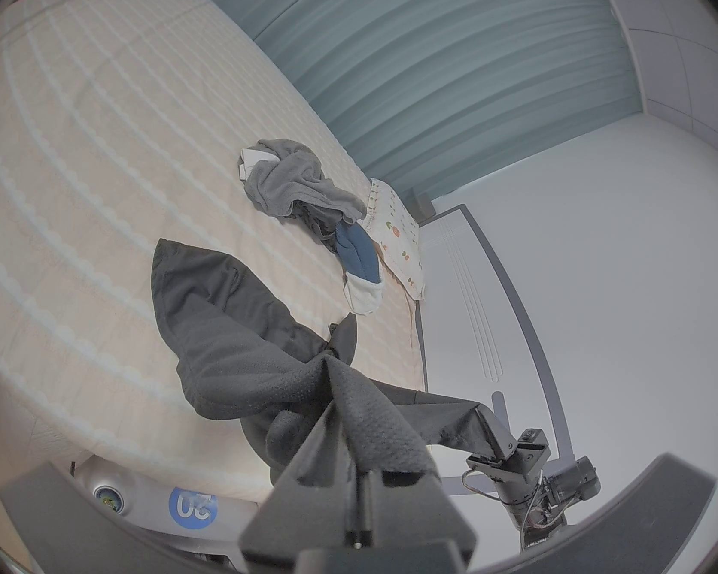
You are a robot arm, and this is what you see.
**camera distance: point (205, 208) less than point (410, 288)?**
yes

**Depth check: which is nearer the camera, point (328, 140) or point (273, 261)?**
point (273, 261)

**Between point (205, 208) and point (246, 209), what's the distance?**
roughly 9.4cm

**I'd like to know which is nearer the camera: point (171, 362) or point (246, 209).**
point (171, 362)

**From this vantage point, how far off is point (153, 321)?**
roughly 21.0cm

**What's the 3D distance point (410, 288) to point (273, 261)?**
roughly 70.9cm

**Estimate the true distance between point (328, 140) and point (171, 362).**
roughly 114.7cm

